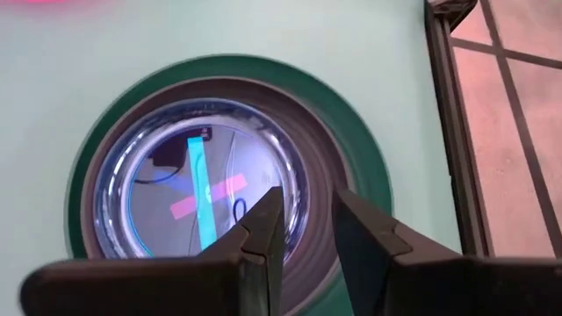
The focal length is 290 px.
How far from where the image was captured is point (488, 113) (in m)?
1.578

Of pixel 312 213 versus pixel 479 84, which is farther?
pixel 479 84

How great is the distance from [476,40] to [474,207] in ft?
6.620

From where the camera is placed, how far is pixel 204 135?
0.807 ft

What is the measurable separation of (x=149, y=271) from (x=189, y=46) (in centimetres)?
31.7

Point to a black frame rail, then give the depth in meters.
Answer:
(452,132), 0.320 meters

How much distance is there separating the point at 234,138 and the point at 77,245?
0.137m

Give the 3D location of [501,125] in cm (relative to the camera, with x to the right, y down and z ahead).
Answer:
(123.5, -18.7, 156.7)

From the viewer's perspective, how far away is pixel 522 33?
1929mm

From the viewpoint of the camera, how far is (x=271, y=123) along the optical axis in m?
0.254

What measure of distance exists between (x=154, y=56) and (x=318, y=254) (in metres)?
0.255

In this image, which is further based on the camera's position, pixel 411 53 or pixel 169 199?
pixel 411 53

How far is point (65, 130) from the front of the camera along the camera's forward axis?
254 millimetres

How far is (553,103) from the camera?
172.6 centimetres

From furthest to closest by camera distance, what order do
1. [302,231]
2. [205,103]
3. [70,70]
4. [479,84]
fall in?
[479,84], [70,70], [205,103], [302,231]

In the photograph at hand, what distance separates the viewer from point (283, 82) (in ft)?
0.888

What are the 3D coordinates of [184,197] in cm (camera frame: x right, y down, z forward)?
(-7.5, 3.1, 22.9)

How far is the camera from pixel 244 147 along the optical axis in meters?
0.249
